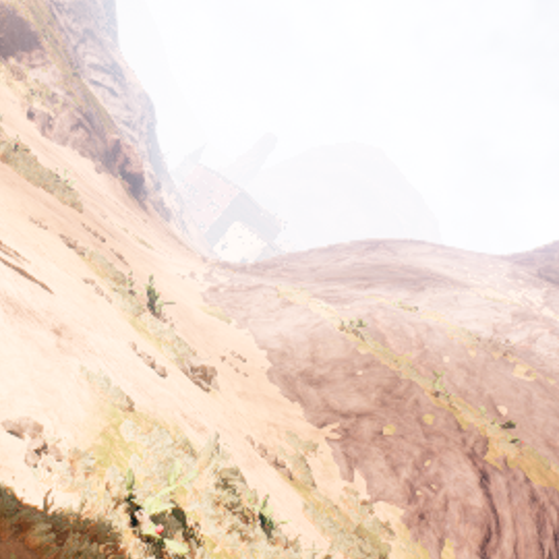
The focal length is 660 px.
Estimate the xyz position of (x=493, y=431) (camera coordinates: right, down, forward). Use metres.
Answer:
(4.47, 3.01, 15.48)

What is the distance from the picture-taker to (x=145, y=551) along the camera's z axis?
4834mm

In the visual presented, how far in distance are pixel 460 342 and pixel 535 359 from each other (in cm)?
302

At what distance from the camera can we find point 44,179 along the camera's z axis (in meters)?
18.4

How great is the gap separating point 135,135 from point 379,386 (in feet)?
184

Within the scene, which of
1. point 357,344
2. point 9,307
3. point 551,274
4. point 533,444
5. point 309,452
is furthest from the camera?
point 551,274

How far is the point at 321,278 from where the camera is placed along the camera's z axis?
34.0 meters

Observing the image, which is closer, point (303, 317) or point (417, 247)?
point (303, 317)

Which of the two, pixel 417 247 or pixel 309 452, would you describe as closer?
pixel 309 452

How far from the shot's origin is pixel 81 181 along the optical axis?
99.1ft

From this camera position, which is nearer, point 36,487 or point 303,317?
point 36,487

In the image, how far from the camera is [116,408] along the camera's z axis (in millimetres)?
6896

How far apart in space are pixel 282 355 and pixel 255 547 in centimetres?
1180

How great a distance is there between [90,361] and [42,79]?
114 feet

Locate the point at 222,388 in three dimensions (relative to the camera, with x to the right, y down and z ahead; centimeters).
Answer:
(-107, 182, 1254)

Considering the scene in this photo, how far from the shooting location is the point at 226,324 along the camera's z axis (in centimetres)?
1931

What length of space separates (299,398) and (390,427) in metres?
2.10

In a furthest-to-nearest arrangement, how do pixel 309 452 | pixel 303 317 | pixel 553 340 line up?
1. pixel 553 340
2. pixel 303 317
3. pixel 309 452

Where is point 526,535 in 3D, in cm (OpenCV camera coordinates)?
(444, 443, 1380)

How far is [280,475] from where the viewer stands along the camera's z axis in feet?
33.5

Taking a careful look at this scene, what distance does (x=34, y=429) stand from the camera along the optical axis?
4.95 m

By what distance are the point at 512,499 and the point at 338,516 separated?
16.6 ft

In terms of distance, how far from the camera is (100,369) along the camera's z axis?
714 cm
